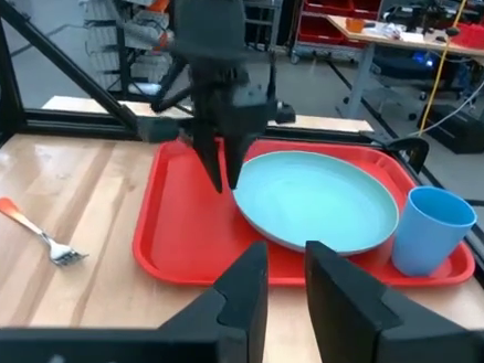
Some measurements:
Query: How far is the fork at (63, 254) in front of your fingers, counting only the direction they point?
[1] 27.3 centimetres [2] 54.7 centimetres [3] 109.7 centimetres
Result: 1
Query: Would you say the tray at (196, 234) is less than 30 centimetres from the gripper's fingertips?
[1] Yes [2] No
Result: 2
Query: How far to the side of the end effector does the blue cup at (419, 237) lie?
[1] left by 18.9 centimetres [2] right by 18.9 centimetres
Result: 2
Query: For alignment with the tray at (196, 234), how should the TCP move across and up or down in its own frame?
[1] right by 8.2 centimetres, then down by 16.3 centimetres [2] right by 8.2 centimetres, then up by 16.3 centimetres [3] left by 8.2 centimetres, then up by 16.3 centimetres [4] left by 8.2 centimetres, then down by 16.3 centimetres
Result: 4
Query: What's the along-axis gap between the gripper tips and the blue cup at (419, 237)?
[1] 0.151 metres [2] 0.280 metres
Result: 2
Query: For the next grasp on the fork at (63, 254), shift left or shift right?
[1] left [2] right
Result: 1
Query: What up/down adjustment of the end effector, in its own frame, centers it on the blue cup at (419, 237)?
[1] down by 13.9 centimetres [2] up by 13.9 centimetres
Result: 1
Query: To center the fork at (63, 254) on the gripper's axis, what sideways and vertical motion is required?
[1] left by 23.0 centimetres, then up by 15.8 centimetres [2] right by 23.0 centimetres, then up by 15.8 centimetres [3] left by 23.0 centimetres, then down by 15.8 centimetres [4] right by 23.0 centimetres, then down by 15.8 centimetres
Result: 3
